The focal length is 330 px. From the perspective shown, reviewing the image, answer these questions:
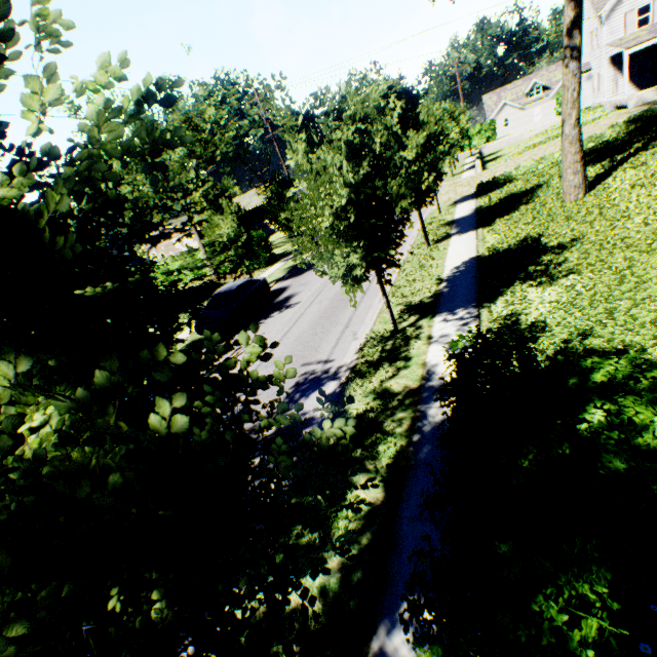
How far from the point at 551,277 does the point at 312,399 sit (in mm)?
7148

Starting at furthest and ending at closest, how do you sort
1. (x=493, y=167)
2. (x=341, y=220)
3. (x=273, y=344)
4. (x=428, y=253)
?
(x=493, y=167)
(x=428, y=253)
(x=341, y=220)
(x=273, y=344)

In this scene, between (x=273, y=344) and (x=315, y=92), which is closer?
(x=273, y=344)

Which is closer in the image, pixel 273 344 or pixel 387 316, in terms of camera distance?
pixel 273 344

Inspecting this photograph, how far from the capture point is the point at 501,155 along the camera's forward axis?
3662cm

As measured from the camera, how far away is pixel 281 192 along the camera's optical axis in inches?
988

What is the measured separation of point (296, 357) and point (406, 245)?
1048 cm

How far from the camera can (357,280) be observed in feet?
27.1

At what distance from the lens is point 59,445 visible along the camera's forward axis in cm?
104

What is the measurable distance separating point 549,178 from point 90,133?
2122 cm

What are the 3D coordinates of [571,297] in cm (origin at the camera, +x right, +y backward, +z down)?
(562, -761, -73)

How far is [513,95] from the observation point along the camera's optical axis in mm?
62469

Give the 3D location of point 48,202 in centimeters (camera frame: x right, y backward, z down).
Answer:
(-110, -129, -49)

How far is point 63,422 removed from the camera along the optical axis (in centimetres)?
152

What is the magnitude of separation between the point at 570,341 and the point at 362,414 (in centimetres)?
428

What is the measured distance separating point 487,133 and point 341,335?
63.0m

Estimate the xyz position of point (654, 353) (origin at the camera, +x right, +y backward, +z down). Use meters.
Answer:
(5.27, -5.32, 0.41)

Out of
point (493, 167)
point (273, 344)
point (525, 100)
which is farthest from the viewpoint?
point (525, 100)

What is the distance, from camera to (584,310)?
7.06 m

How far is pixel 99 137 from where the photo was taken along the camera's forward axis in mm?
1874

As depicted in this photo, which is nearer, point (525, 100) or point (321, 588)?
point (321, 588)

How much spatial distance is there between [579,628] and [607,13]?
43653mm

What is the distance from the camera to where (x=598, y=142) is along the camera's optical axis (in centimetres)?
1881
